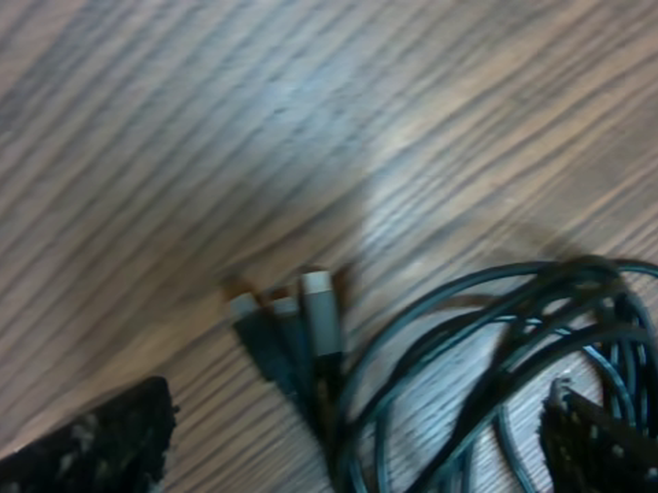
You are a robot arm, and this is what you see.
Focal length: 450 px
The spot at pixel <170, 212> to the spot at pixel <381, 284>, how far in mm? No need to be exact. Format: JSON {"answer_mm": 75}
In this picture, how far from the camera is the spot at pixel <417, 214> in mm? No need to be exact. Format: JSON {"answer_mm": 156}
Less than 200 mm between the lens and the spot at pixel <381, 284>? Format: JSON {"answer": true}
